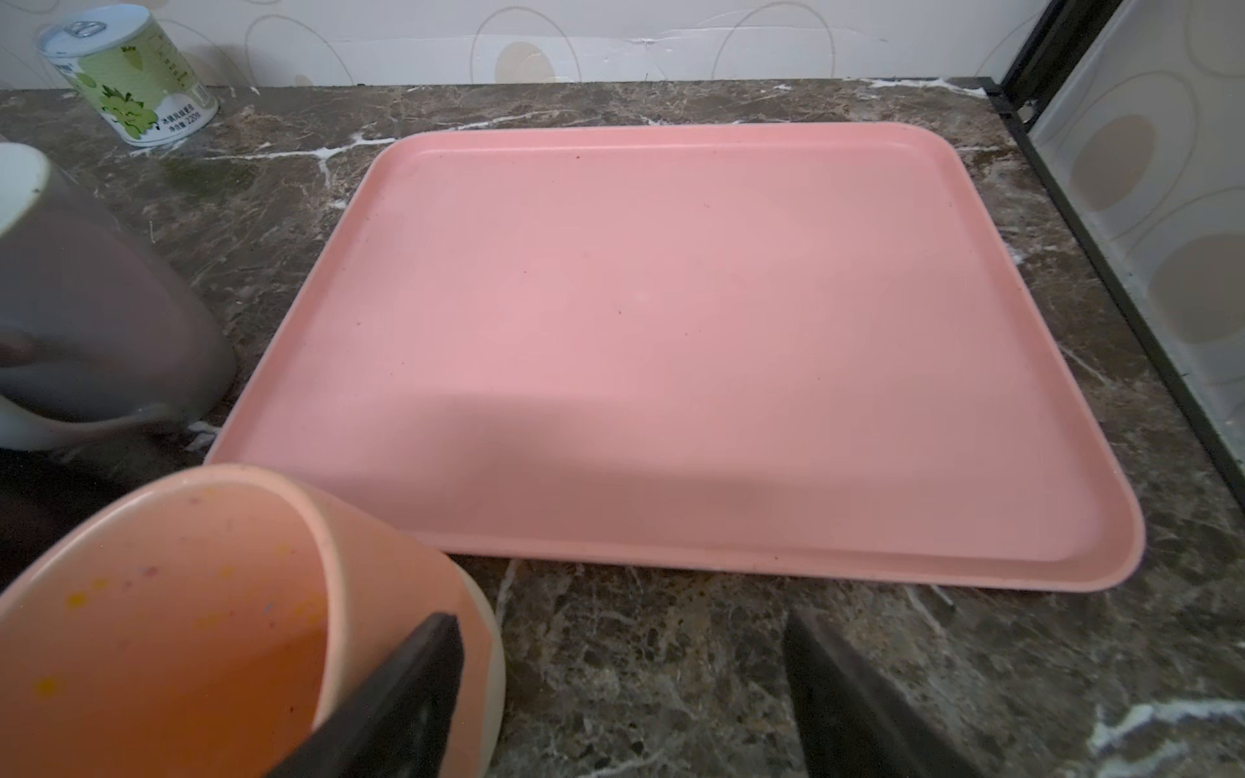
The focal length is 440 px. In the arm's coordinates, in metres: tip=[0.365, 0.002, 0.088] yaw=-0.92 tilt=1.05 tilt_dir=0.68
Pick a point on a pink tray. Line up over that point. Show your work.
Pink tray: at (672, 347)
Going straight down, the gripper lands at: (630, 655)
Gap right in the image ≈ 0.024 m
Gap up in the image ≈ 0.126 m
Image right, in the arm's axes = (cos(yaw), sin(yaw)) = (cos(-0.92), sin(-0.92)) = (0.606, -0.796)
Image up, in the arm's axes = (-sin(yaw), cos(yaw)) = (0.796, 0.606)
Move = gap right × image right + gap up × image up = 0.024 × (0.606, -0.796) + 0.126 × (0.796, 0.606) = (0.115, 0.057) m
Goal = tip + move = (0.365, 0.002) + (0.115, 0.057) = (0.480, 0.059) m
Length of the move = √(0.115² + 0.057²) = 0.128 m
Lined up before the move (within 0.02 m)? 0.128 ≥ 0.02, so no
